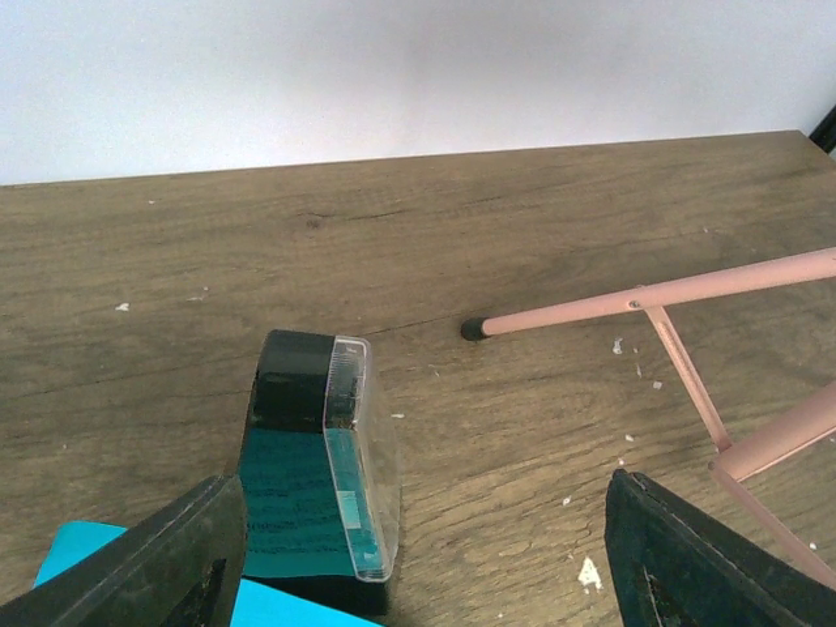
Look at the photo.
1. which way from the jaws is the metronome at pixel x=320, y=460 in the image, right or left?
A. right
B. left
B. left
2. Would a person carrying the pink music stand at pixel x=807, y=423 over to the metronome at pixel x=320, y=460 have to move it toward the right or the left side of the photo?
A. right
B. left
B. left
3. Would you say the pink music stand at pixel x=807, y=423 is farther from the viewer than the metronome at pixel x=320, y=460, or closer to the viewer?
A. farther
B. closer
A. farther
